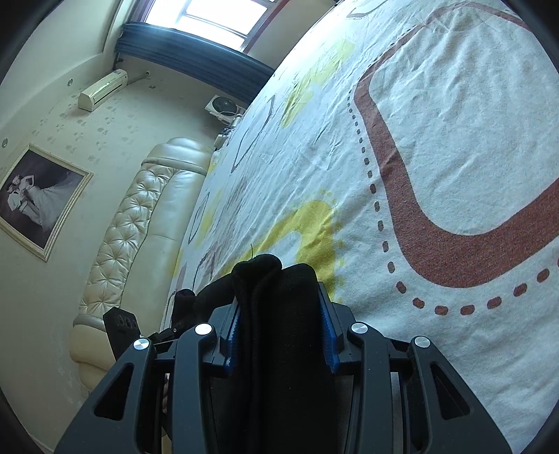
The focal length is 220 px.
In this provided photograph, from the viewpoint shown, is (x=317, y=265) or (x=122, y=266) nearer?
(x=317, y=265)

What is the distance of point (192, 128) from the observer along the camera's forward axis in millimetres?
2052

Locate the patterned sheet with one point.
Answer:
(454,122)

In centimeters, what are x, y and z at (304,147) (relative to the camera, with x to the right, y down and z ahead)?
(2.4, -10.2, 23.5)

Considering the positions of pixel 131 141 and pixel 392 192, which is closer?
pixel 392 192

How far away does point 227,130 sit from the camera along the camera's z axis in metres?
1.729

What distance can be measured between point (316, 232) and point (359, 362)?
106 millimetres

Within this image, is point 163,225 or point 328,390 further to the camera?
point 163,225

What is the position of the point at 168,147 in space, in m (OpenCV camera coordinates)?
(-0.955, -0.731, 1.493)

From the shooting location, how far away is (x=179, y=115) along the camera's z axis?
79.83 inches

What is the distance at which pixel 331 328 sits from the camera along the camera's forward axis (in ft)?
0.254

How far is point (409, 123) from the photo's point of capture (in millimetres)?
107

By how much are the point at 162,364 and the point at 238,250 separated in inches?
9.32

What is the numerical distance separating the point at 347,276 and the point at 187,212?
1.367 metres

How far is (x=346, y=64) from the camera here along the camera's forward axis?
223 millimetres

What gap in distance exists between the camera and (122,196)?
135.5 cm

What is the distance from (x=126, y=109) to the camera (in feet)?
5.416

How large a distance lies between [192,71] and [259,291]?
9.992 ft
